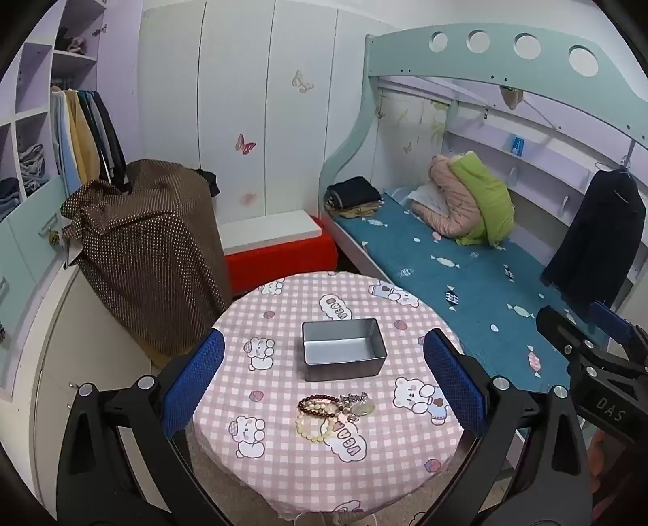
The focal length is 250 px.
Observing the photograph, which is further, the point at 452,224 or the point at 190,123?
the point at 452,224

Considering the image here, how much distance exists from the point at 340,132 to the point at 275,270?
0.978 meters

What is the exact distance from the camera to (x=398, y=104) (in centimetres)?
148.9

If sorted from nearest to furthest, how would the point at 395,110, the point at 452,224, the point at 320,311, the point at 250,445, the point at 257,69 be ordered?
1. the point at 250,445
2. the point at 320,311
3. the point at 257,69
4. the point at 452,224
5. the point at 395,110

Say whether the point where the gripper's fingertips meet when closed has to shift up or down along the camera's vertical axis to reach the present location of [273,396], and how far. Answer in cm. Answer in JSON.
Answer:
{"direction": "down", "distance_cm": 20.8}

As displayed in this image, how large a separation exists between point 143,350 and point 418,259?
1.467m

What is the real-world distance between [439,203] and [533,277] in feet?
2.636

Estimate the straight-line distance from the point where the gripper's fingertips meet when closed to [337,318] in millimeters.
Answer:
431

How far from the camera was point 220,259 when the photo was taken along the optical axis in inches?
44.81

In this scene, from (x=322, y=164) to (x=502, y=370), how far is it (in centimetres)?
152.8

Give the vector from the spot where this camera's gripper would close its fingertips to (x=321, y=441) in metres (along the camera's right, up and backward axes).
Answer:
(-0.004, -0.259, -0.195)

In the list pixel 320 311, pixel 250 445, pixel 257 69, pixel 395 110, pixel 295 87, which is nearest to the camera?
pixel 250 445

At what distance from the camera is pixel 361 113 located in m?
1.427

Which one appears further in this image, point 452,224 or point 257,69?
point 452,224

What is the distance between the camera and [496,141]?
4.476ft

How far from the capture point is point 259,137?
4.269 feet

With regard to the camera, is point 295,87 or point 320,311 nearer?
point 320,311

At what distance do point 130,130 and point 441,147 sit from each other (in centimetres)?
229.6

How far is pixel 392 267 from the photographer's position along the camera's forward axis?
1.162 m

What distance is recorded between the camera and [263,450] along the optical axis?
0.999 feet

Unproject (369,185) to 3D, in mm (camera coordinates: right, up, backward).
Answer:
(299, 490, -1571)

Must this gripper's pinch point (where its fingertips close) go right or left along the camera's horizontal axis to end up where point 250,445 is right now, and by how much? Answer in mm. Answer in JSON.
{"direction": "left", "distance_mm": 119}

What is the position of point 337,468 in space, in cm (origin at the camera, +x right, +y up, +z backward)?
(2.1, -32.5, -28.7)

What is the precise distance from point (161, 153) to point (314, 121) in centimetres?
93.8

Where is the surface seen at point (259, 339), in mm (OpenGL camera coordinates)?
(-135, -165, -489)

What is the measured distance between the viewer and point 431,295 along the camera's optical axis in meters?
1.018

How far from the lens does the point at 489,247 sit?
4.554ft
